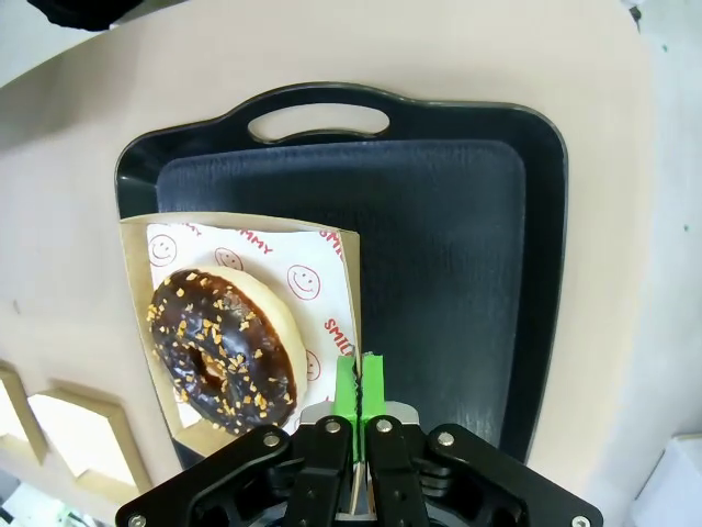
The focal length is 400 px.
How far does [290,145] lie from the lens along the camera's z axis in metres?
0.238

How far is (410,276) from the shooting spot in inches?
9.82

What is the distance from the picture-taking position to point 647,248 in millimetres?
224

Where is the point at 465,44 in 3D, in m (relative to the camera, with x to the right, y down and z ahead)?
(0.069, -0.139, 0.207)

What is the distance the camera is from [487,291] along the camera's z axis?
0.804 ft

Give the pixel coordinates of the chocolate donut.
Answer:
(222, 346)

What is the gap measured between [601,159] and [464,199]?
0.098m

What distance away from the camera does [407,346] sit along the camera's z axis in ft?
0.863

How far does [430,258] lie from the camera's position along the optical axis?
24.5cm

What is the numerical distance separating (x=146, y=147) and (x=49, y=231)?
157mm

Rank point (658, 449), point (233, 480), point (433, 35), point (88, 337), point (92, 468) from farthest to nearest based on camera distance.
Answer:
point (658, 449), point (92, 468), point (88, 337), point (433, 35), point (233, 480)

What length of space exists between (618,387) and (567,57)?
0.243 metres

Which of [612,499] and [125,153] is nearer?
[125,153]

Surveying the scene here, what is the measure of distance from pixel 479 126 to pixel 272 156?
0.128 metres

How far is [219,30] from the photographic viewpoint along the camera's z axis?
224 mm

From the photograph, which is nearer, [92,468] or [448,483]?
[448,483]

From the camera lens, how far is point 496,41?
20.4 cm

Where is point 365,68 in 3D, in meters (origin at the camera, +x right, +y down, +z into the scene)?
(0.008, -0.125, 0.220)
